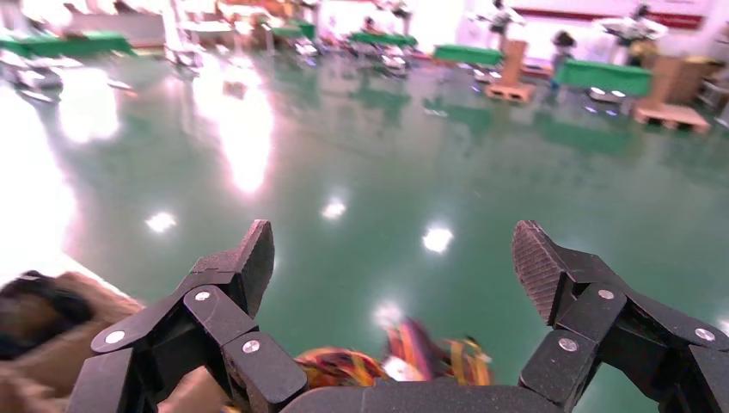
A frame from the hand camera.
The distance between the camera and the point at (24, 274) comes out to 411 mm.
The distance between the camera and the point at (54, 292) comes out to 419 mm.
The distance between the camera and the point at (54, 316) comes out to 417 mm.
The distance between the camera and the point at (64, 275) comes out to 429 mm.
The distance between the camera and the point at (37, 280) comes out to 414 mm.
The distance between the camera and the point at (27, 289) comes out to 409 mm.
